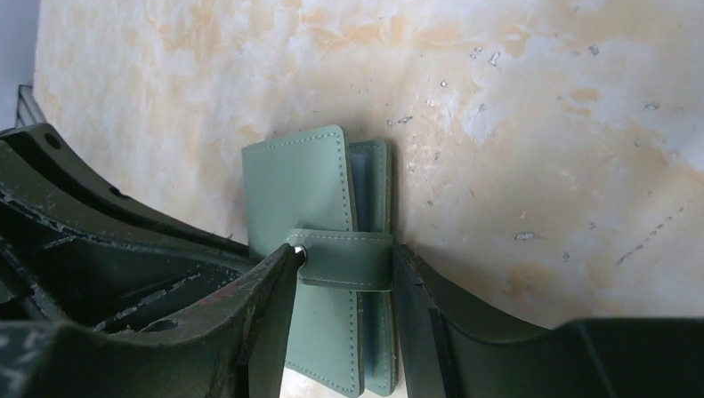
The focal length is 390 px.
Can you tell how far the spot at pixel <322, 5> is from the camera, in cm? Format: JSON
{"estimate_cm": 17.2}
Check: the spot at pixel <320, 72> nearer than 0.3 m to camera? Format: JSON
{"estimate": true}
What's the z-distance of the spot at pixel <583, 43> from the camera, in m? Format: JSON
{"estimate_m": 0.109}
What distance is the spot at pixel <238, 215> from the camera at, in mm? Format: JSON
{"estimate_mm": 222}
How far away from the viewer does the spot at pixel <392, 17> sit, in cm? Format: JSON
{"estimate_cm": 15.0}
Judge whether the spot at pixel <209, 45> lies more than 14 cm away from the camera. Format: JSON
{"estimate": true}
